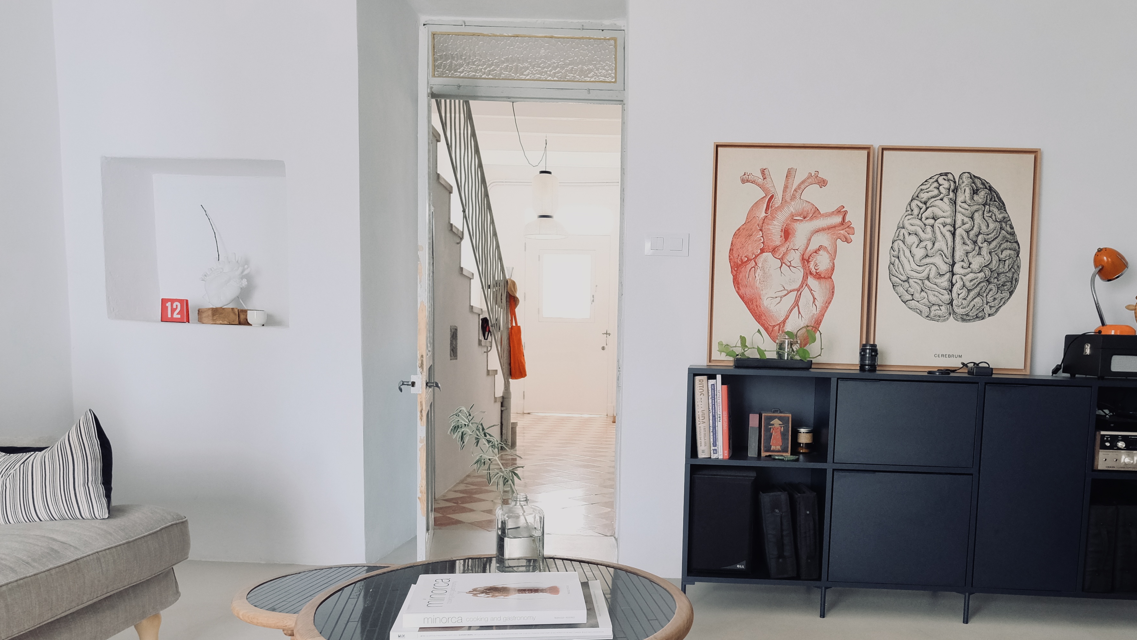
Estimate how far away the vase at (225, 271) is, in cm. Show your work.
Endpoints: (206, 211), (206, 305)
Actual span ≈ 36.2 cm
Span in the image = 305 − 211 = 94 px
Focal length ≈ 800 px
Distance = focal length × actual span ÷ span in the image = 800 × 36.2 ÷ 94 = 308.1 cm
